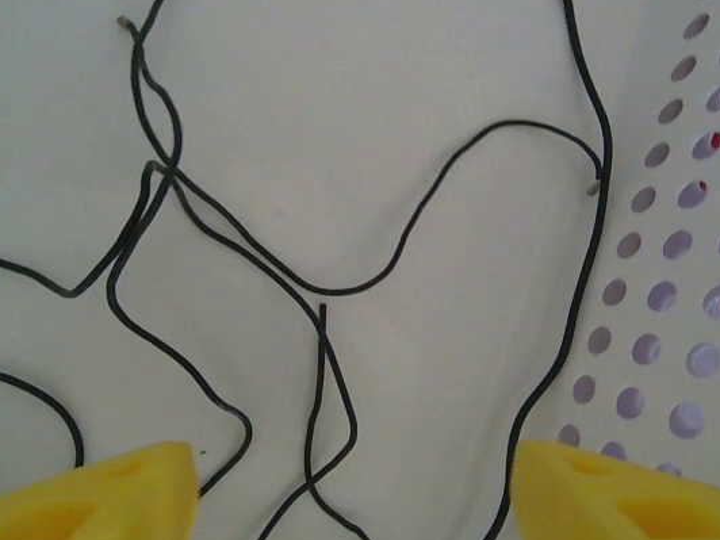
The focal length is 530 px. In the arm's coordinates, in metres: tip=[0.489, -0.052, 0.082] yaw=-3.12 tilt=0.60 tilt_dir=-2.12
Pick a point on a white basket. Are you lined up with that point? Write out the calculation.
White basket: at (328, 69)
Where the gripper would land if it went straight down: (282, 407)
Error right in the picture: about 0.012 m
Error up in the picture: about 0.092 m
Picture right, in the arm's axes = (cos(yaw), sin(yaw)) = (cos(-3.12), sin(-3.12)) = (-1.000, -0.022)
Picture up, in the arm's axes = (-sin(yaw), cos(yaw)) = (0.022, -1.000)
Move = error right * picture right + error up * picture up = 0.012 * (-1.000, -0.022) + 0.092 * (0.022, -1.000) = (-0.010, -0.092) m
New position = tip + move = (0.489, -0.052) + (-0.010, -0.092) = (0.479, -0.144) m
Distance to move = sqrt((-0.010)^2 + (-0.092)^2) = 0.093 m
Lined up (within 0.02 m)? 0.093 >= 0.02, so no
